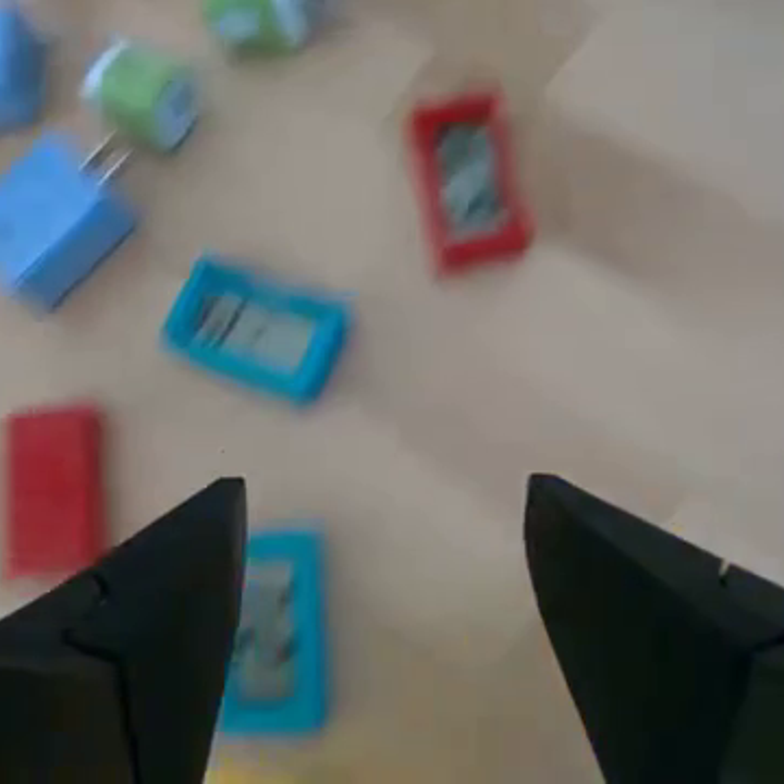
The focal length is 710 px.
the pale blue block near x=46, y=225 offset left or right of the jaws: Left 120 mm.
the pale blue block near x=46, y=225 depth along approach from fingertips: 184 mm.
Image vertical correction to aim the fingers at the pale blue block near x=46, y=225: Up.
